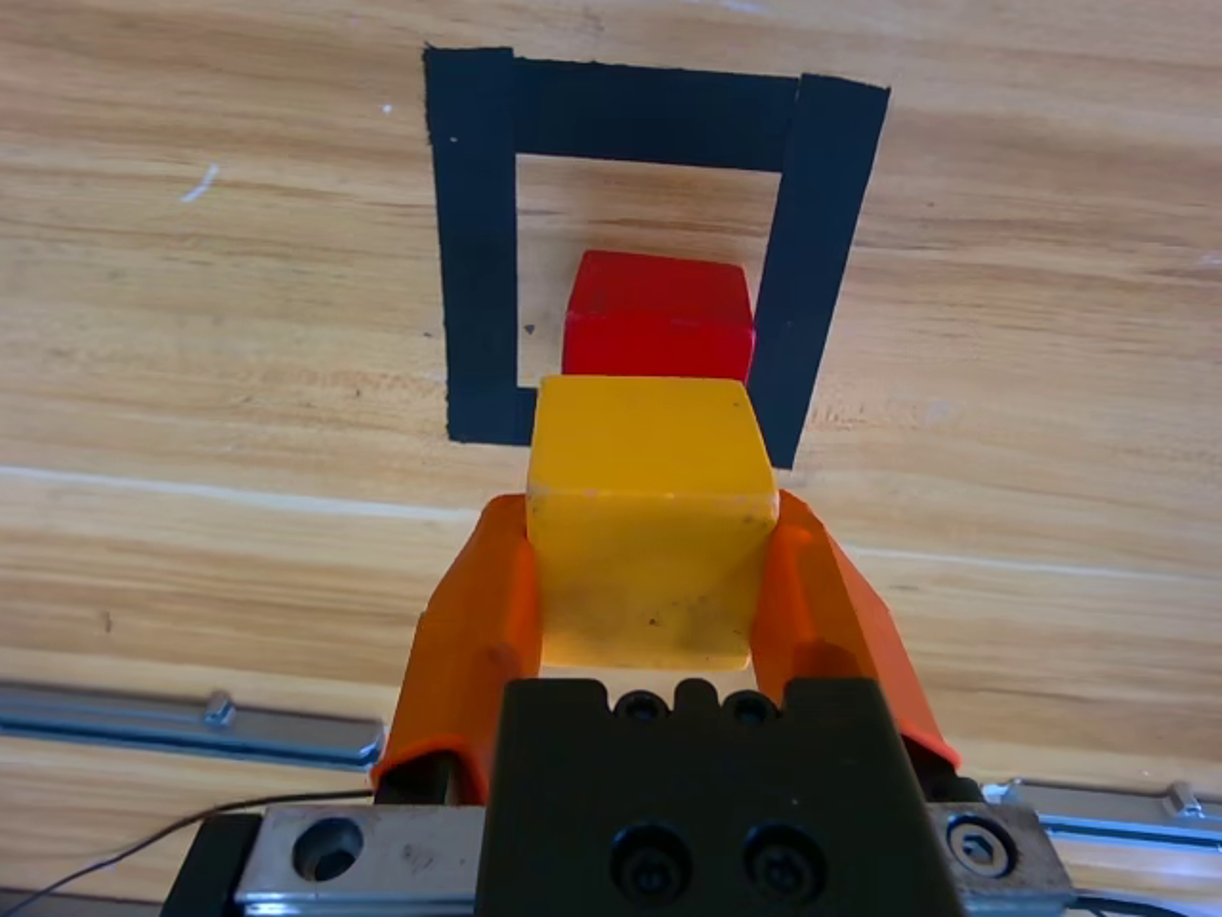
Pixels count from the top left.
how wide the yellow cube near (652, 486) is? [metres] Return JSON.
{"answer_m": 0.04}
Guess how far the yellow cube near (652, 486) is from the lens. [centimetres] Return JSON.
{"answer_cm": 12}
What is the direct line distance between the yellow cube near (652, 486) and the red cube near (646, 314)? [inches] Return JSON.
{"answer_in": 2}
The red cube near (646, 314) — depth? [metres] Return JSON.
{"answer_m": 0.15}
